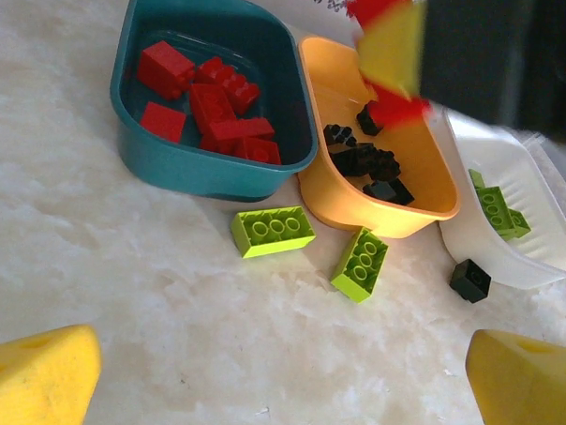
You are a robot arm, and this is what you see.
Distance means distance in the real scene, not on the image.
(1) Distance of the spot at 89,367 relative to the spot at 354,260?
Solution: ~261 mm
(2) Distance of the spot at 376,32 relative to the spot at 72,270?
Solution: ~224 mm
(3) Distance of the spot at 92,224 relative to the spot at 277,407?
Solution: ~179 mm
